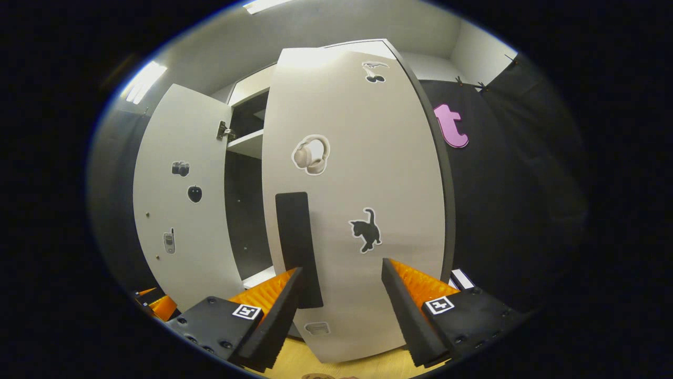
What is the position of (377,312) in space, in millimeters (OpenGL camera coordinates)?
(61, -203, -188)

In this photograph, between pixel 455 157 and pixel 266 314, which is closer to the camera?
pixel 266 314

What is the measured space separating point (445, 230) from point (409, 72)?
11.77 inches

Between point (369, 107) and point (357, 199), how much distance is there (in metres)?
0.15

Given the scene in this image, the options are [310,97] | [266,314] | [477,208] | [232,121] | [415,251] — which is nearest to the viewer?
[266,314]

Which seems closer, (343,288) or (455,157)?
(343,288)

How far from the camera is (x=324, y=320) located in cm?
20.0

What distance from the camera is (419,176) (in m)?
0.20

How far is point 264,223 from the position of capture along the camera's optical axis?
0.55 meters

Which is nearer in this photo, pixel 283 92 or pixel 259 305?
pixel 259 305

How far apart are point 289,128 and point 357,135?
101 mm

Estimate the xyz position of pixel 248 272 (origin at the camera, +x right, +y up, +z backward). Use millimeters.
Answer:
(-276, -279, -418)

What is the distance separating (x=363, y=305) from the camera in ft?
0.63

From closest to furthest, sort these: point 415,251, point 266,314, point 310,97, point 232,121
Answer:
point 266,314 → point 415,251 → point 310,97 → point 232,121

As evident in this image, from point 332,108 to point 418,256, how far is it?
0.859 feet

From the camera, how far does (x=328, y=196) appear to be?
21.2 cm

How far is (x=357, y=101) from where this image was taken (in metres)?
0.22

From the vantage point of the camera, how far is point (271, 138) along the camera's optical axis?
230 millimetres

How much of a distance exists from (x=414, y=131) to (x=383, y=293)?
25.6 centimetres

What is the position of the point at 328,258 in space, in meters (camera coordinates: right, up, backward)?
(-0.012, -0.096, -0.206)

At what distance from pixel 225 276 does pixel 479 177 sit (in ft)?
3.46

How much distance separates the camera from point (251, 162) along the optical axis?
0.50 m

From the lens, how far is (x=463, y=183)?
0.61 meters
